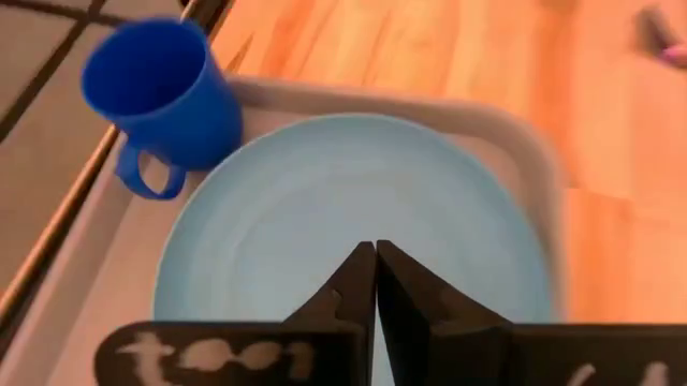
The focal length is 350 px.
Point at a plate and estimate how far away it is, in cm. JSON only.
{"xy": [349, 178], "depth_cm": 29.2}
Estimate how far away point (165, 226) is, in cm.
29.0
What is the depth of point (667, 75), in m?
0.316
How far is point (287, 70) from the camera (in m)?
0.354
